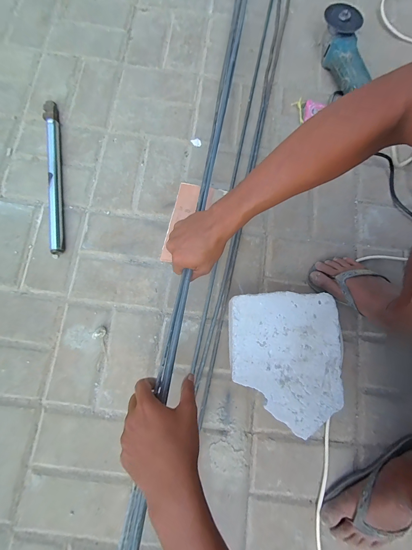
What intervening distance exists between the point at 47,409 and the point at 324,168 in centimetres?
64.2

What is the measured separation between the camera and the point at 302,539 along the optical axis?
448 millimetres

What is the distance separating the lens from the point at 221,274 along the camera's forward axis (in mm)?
540

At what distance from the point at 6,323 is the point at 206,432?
1.609 feet

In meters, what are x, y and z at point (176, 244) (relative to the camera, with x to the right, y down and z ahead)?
(-0.047, -0.048, 0.378)

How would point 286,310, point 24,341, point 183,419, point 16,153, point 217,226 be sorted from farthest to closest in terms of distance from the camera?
point 16,153 → point 24,341 → point 286,310 → point 217,226 → point 183,419

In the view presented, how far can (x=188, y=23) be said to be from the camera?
695mm

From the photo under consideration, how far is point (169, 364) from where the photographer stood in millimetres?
355

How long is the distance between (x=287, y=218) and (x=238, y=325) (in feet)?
0.962

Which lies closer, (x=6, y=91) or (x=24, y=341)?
(x=24, y=341)

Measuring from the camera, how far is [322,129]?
0.261 m

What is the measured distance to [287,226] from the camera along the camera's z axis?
0.570 meters

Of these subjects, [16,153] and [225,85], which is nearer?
[225,85]

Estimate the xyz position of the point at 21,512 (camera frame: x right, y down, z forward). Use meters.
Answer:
(-0.348, 0.449, 0.454)

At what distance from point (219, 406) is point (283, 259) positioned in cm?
35.0

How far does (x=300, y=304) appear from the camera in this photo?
458mm

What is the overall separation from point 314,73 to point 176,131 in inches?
16.09

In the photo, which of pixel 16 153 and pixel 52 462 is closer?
pixel 52 462

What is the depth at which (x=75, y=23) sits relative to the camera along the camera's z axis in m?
0.696

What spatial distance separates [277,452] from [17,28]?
4.200ft

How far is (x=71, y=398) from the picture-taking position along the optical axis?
1.609ft

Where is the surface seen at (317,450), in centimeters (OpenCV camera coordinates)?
(22.6, 35.4, 48.5)

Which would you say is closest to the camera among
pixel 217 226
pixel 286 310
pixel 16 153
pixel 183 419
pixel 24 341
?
pixel 183 419
